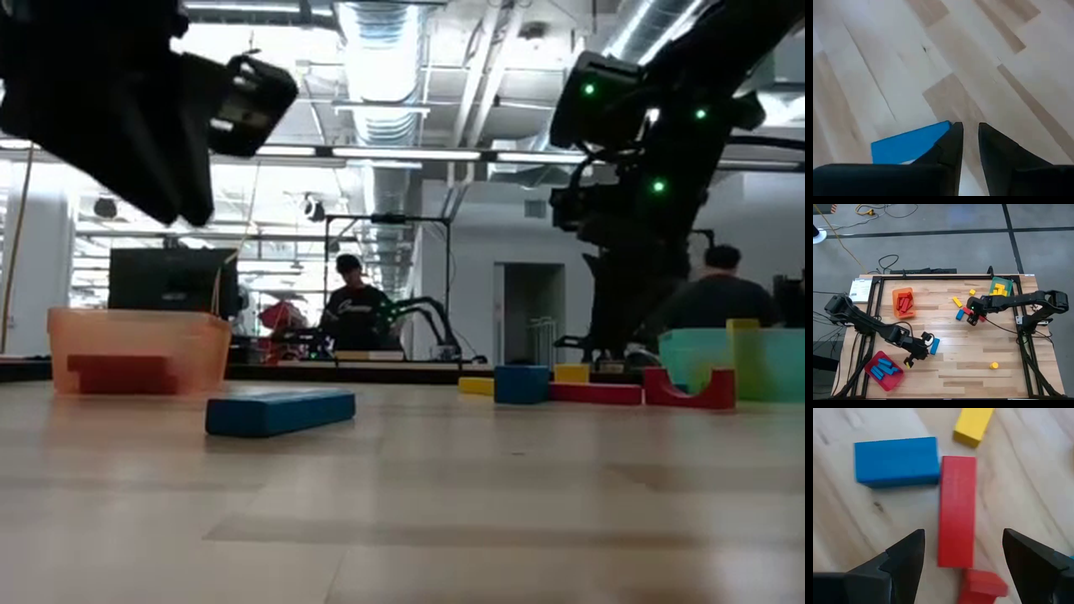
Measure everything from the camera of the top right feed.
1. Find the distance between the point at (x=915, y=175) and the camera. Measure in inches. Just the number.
1.4
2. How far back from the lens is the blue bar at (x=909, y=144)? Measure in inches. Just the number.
7.4
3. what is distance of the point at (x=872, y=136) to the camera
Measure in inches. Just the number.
8.5
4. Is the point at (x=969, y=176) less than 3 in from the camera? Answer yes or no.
No.
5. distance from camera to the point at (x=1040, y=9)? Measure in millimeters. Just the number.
209
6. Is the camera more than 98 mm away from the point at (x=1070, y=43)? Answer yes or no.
Yes.
